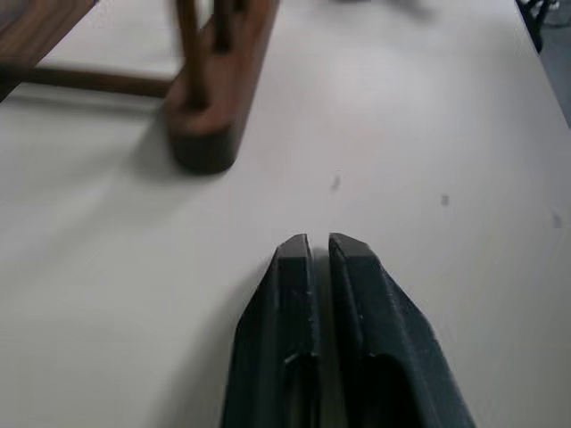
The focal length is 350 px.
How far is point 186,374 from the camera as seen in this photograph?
8.1 cm

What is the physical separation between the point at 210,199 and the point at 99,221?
0.110 feet

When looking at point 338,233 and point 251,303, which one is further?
point 338,233

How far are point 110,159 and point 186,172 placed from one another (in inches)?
1.09

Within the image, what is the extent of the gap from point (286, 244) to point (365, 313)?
0.034m

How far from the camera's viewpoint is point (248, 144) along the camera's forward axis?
0.423 ft

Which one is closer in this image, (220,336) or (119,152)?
(220,336)

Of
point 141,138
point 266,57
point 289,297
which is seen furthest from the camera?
point 266,57

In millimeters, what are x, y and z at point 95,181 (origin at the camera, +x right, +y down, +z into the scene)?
(-62, -11, 115)

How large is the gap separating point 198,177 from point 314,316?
2.79 inches

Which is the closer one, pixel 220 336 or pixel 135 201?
pixel 220 336

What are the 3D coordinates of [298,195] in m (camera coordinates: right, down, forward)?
(0.005, -0.006, 0.115)

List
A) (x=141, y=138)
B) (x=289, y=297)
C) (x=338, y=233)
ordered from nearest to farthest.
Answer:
(x=289, y=297), (x=338, y=233), (x=141, y=138)

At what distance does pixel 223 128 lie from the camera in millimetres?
106

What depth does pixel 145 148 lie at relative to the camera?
125 mm

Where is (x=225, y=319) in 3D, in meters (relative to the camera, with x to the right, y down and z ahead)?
(-0.015, 0.027, 0.089)

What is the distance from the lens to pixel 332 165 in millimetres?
124

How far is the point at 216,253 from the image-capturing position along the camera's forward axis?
0.101m

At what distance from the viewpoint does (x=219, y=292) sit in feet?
0.307

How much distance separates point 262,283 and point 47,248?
65 mm

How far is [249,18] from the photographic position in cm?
14.8

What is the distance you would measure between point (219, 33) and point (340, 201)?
7.5 cm

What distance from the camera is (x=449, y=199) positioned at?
0.386 feet
